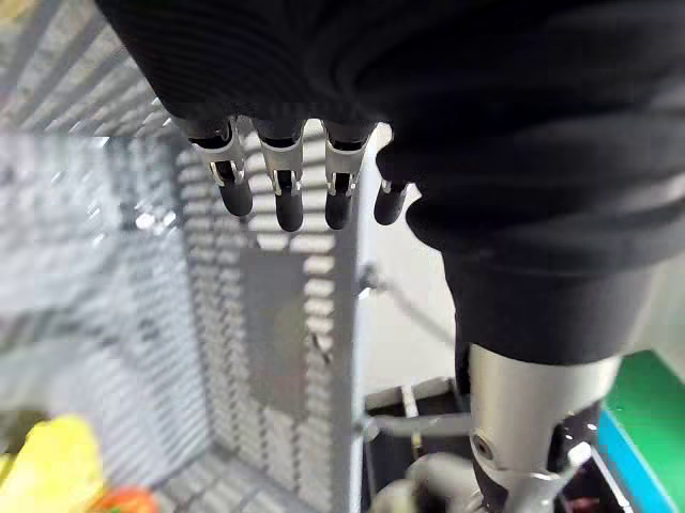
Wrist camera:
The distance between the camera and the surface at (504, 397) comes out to 0.10m.
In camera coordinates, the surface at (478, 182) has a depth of 0.07m.
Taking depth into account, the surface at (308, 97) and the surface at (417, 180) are 0.03m apart.
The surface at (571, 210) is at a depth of 0.07m.
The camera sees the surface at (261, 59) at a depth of 0.06m.
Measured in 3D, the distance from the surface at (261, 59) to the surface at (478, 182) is 0.05m.
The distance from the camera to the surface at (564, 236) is 0.07m.
